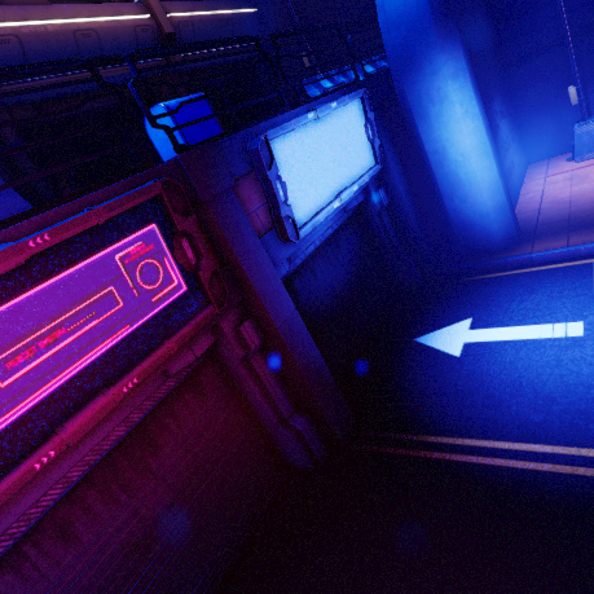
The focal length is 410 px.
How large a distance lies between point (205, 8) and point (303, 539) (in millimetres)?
14060

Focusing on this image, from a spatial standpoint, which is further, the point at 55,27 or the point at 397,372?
the point at 55,27

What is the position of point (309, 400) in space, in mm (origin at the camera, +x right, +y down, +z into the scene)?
(225, 1505, 6262)

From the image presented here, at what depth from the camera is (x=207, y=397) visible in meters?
5.86

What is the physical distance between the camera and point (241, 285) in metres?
5.59

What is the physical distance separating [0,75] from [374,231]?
7262 mm

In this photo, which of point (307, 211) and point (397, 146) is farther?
point (397, 146)

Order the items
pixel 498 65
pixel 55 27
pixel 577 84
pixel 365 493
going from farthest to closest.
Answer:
pixel 498 65 → pixel 577 84 → pixel 55 27 → pixel 365 493

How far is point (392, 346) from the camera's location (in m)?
8.36

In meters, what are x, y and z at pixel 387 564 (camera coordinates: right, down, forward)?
(1.04, 2.97, 4.78)

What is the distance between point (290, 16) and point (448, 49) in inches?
329

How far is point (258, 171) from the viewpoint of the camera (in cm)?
554

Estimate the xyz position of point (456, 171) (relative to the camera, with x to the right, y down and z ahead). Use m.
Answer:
(3.54, -2.79, 8.69)

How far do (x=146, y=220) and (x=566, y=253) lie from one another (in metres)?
7.94

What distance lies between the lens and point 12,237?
11.8 feet

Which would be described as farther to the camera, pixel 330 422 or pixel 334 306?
pixel 334 306

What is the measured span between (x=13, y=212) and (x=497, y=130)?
10.9 metres

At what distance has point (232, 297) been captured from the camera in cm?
549

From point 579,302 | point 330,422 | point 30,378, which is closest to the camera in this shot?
point 30,378

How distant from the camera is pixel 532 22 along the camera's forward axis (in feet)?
37.2

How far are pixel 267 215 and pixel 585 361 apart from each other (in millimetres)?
5112

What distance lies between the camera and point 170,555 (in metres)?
5.26

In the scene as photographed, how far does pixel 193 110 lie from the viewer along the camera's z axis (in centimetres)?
619
